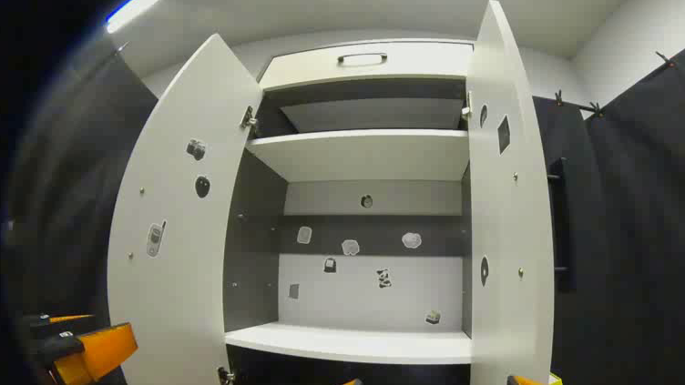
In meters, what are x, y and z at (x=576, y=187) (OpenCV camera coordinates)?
(0.860, -0.061, 0.843)

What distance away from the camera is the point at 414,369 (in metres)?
0.596

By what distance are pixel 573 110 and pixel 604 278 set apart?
87.8cm

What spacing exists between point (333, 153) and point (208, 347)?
534 millimetres

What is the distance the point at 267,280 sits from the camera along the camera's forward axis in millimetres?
736

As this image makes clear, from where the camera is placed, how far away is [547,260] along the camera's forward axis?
0.560 ft

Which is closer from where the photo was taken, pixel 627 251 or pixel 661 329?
pixel 661 329

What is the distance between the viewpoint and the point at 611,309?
24.36 inches

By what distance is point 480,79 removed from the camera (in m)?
0.418

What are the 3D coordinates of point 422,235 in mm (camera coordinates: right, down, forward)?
(213, 130, 752)

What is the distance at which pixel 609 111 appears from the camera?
0.860 metres

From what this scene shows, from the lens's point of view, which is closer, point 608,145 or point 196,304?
point 196,304

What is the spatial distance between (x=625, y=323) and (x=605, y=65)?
1.980 meters

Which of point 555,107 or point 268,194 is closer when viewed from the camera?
point 268,194

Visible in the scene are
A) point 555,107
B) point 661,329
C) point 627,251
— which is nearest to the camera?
point 661,329

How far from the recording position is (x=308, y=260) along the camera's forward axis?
31.43 inches

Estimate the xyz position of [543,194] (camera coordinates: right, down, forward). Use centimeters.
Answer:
(15.7, -0.4, 19.2)

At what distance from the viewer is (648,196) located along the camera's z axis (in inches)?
23.73

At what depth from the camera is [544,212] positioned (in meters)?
0.186

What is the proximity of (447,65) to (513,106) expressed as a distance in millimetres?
421

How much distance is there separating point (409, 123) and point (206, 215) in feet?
1.965

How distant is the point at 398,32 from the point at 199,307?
247.5 centimetres

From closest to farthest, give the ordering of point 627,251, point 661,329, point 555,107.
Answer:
point 661,329 < point 627,251 < point 555,107
